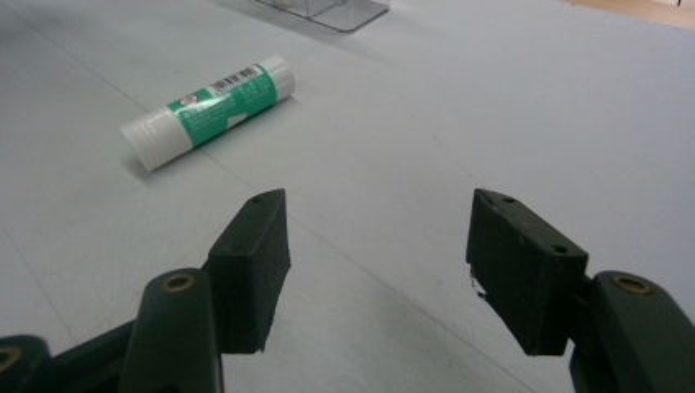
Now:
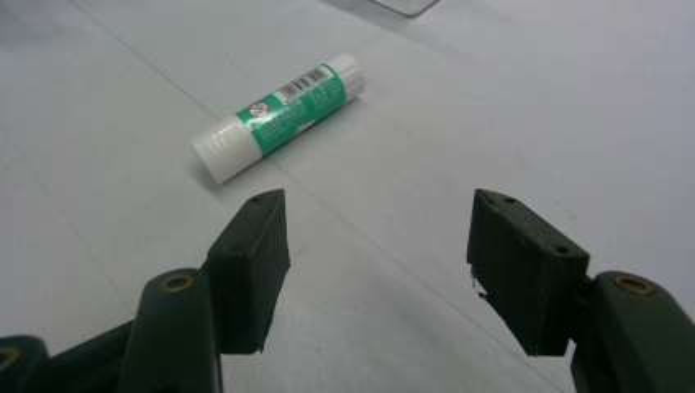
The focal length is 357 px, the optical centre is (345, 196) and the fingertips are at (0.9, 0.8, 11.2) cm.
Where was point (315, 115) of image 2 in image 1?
[245, 108]
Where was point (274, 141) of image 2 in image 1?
[204, 130]
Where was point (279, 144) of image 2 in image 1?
[211, 136]
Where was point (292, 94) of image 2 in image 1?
[222, 87]
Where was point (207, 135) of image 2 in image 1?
[136, 123]
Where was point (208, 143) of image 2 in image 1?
[138, 130]
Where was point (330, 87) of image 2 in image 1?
[259, 83]
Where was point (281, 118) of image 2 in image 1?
[210, 108]
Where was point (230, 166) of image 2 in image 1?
[160, 154]
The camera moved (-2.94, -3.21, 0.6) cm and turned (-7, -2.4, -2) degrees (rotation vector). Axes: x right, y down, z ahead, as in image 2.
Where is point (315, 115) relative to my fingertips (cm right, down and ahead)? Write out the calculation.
Match in image 1: (245, 108)
Lens distortion: small
Without the rotation = (245, 108) rotated by (7, 2.4, 2) degrees = (261, 58)
Shift in y = 58 - 115 = -57 px
Pixels from centre = 58 - 196 = -138 px
Depth = (focal length · move down - pixels from centre · move ahead) / shift = (357 · (-3.21) - (-138) · 0.6) / (-57) = (-1145.97 - (-82.8)) / (-57) = -1063.17 / (-57) = 18.7 cm
Right of the camera = (x - centre x) · depth / focal length = (315 - 345) · 18.7 / 357 = -1.6 cm
Down from the camera = (y - centre y) · depth / focal length = (115 - 196) · 18.7 / 357 = -4.2 cm
Offset = (right, down, depth) - fingertips = (-1.6, -4.2, 18.7) - (0.9, 0.8, 11.2) = (-2.5, -5.0, 7.5) cm
If I closed now, would that point be between the fingertips? no
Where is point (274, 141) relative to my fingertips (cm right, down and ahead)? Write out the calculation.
Match in image 1: (204, 130)
Lens distortion: small
Without the rotation = (204, 130) rotated by (7, 2.4, 2) degrees = (220, 80)
Shift in y = 80 - 141 = -61 px
Pixels from centre = 80 - 196 = -116 px
Depth = (focal length · move down - pixels from centre · move ahead) / shift = (357 · (-3.21) - (-116) · 0.6) / (-61) = (-1145.97 - (-69.6)) / (-61) = -1076.37 / (-61) = 17.6 cm
Right of the camera = (x - centre x) · depth / focal length = (274 - 345) · 17.6 / 357 = -3.5 cm
Down from the camera = (y - centre y) · depth / focal length = (141 - 196) · 17.6 / 357 = -2.7 cm
Offset = (right, down, depth) - fingertips = (-3.5, -2.7, 17.6) - (0.9, 0.8, 11.2) = (-4.4, -3.5, 6.4) cm
If I closed now, would that point be between the fingertips? no
